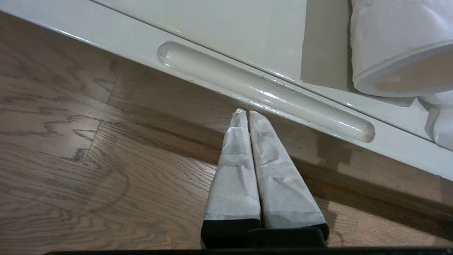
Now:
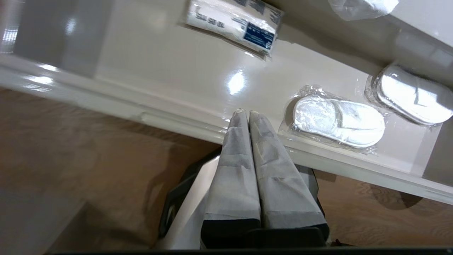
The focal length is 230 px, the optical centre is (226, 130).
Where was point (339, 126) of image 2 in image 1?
out of view
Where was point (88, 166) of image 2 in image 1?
out of view
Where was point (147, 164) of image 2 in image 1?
out of view
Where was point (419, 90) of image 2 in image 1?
out of view
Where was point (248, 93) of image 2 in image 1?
out of view
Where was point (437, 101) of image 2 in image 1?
out of view
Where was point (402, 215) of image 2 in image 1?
out of view
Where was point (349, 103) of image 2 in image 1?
out of view
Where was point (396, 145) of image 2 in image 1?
out of view
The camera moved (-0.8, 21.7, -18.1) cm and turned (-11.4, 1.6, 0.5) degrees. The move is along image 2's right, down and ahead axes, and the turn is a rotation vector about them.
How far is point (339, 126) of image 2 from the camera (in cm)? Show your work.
Same point in image 1: out of view, so can't triangulate
Depth by eye ≈ 56.1 cm
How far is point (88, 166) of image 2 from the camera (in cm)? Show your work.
Same point in image 1: out of view, so can't triangulate
Depth by eye ≈ 81.8 cm
